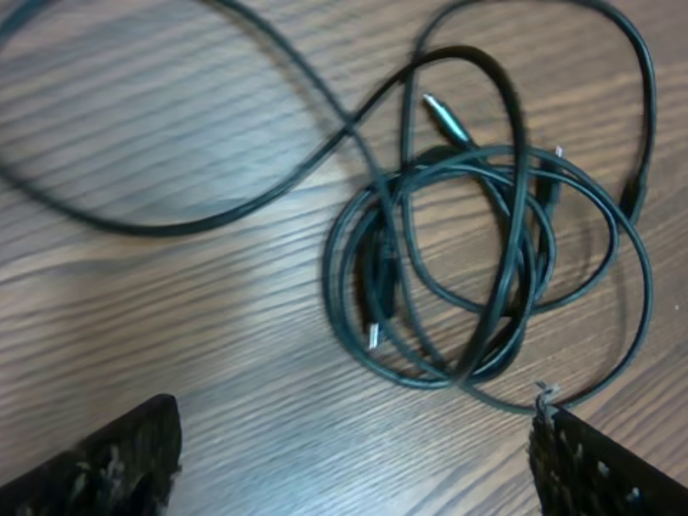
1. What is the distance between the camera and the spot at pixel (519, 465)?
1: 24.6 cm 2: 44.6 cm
1
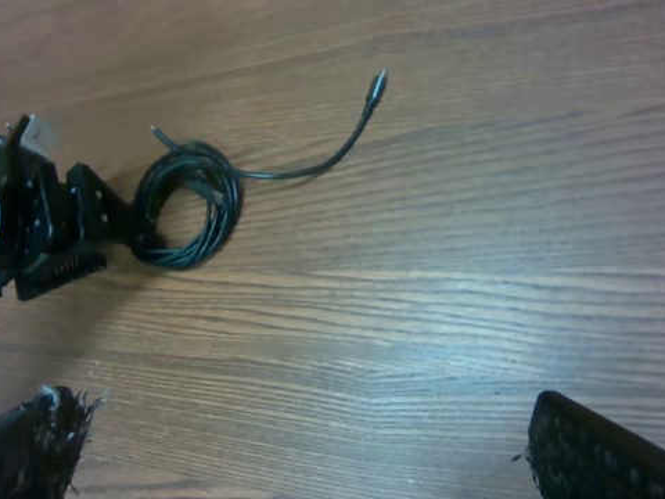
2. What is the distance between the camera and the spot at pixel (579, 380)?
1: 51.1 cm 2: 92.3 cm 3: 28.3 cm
3
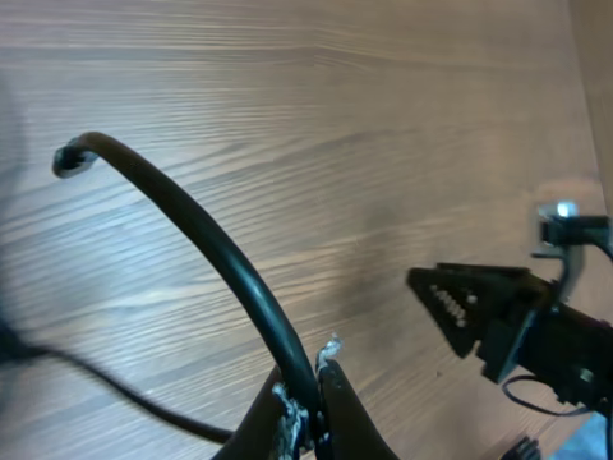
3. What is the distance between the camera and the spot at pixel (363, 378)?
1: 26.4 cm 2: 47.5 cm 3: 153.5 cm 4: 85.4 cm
2
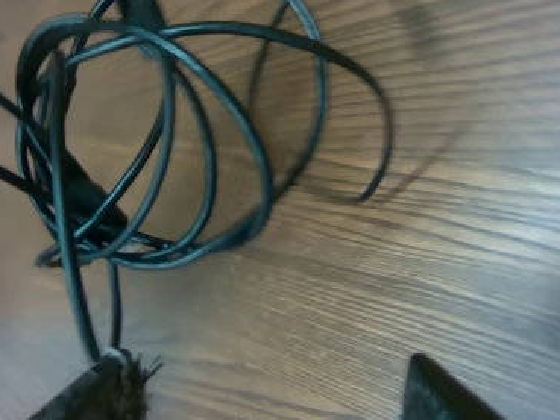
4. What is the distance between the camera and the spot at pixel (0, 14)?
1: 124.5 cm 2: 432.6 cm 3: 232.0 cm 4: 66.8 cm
4
